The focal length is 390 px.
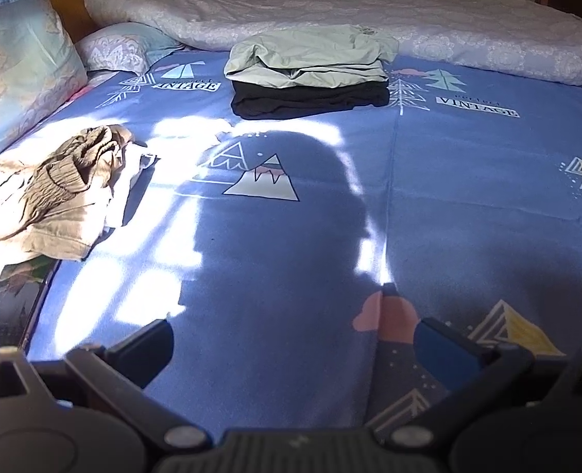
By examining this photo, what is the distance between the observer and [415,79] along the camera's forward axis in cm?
73.3

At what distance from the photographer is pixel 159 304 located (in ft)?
1.022

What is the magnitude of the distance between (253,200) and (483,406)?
37.0 centimetres

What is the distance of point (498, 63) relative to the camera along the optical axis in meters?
0.781

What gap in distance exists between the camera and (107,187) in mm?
386

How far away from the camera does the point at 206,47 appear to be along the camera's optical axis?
1.013 meters

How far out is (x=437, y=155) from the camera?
0.488 m

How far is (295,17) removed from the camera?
1015mm

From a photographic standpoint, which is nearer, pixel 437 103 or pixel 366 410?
pixel 366 410

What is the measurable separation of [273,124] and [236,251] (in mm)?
286

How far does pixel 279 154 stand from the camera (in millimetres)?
501

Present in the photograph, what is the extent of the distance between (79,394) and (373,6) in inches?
52.54

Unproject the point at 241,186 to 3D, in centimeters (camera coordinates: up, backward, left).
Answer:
(5.8, -44.2, 5.7)

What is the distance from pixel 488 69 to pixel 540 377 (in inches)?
37.40

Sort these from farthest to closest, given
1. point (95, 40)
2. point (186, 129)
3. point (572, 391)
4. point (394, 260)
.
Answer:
point (95, 40) → point (186, 129) → point (394, 260) → point (572, 391)

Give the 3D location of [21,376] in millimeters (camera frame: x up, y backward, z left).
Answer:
(-33, -70, 63)

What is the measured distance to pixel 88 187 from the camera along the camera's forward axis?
0.370 metres

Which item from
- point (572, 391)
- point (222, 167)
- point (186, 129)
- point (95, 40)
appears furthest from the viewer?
point (95, 40)

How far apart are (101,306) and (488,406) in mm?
323

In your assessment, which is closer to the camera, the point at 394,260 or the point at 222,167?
the point at 394,260

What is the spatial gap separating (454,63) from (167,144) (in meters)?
0.707

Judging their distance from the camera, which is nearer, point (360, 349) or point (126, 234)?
point (360, 349)

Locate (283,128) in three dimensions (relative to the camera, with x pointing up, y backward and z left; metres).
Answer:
(0.163, -0.564, 0.012)
